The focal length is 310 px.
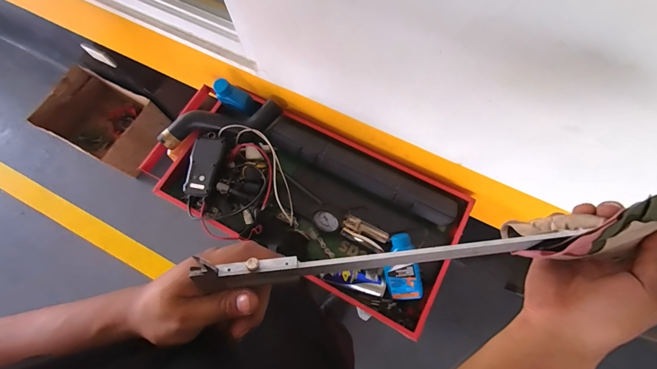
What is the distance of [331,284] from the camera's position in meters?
0.684

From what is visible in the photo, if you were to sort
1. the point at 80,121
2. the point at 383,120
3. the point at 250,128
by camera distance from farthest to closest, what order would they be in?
the point at 80,121 > the point at 250,128 > the point at 383,120

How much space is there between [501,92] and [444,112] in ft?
0.327

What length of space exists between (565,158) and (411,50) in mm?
313

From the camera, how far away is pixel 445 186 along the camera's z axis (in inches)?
29.91

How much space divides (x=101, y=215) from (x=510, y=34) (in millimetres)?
1992

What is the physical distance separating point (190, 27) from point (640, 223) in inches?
34.44

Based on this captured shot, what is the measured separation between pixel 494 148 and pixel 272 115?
20.22 inches

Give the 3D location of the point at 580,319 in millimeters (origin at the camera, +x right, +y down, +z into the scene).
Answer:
(202, 108, 249)

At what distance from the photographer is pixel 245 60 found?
73.8 centimetres

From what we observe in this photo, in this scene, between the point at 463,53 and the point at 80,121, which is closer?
the point at 463,53

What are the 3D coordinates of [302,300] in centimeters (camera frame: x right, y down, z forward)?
(-5.3, 23.6, 63.3)

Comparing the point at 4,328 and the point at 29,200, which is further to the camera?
the point at 29,200

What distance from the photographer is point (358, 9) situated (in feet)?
1.721

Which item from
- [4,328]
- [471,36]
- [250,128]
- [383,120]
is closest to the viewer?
[4,328]

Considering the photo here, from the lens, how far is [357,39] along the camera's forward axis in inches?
22.39

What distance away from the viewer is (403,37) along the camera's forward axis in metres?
0.544

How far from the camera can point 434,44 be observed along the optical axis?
0.535 m

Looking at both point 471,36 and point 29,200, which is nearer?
point 471,36

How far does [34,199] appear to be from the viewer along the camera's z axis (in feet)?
5.337

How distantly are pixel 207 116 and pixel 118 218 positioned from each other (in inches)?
51.82

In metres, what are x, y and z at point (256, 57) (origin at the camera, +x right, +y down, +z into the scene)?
(-0.161, -0.282, 0.693)

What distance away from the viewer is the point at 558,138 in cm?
50.9
